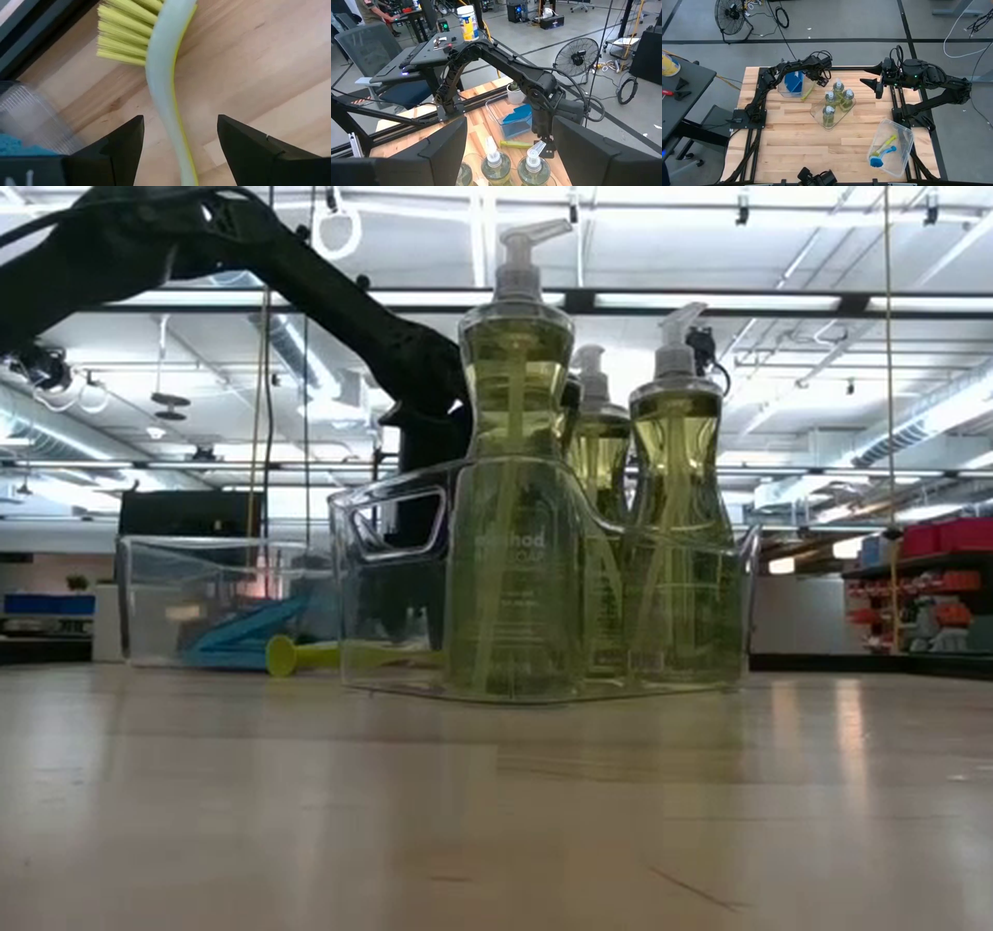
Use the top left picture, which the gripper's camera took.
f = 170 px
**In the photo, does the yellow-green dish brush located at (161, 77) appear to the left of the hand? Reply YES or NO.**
YES

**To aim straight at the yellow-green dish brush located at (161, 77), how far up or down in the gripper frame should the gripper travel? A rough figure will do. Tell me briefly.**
Jog 31mm up.

